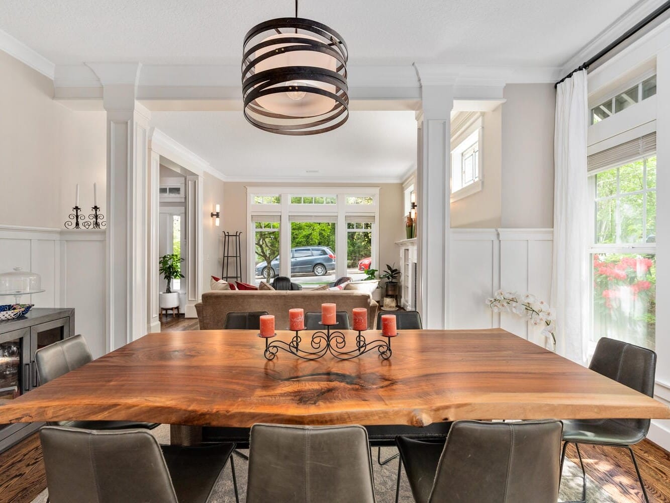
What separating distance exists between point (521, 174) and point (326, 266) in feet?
17.4

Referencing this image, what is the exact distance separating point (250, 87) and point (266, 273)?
6591 millimetres

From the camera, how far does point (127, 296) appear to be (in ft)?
10.3

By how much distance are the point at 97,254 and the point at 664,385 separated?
14.0 feet

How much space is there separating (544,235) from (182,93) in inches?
132

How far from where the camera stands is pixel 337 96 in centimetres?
155

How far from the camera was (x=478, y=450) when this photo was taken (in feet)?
3.13

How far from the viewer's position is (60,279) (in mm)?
3215

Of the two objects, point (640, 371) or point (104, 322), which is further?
point (104, 322)

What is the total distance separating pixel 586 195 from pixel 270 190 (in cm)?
605

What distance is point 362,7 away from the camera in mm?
2357

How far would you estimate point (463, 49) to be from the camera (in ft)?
9.37

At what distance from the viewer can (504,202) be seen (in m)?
3.27

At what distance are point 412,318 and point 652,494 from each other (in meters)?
1.45

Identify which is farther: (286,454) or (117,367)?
(117,367)

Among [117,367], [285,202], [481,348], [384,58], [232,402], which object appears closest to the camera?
[232,402]

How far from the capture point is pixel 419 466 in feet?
4.32

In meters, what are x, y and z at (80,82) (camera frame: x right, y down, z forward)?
(-2.18, -1.45, 3.14)

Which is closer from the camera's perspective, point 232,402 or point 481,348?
point 232,402

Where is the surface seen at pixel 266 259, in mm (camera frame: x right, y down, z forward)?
(-1488, 168, 7945)

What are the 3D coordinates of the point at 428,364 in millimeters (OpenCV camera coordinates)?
(404, 486, 1582)

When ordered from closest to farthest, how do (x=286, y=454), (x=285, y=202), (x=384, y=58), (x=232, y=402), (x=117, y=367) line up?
(x=286, y=454) < (x=232, y=402) < (x=117, y=367) < (x=384, y=58) < (x=285, y=202)

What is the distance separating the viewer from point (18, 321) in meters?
2.27
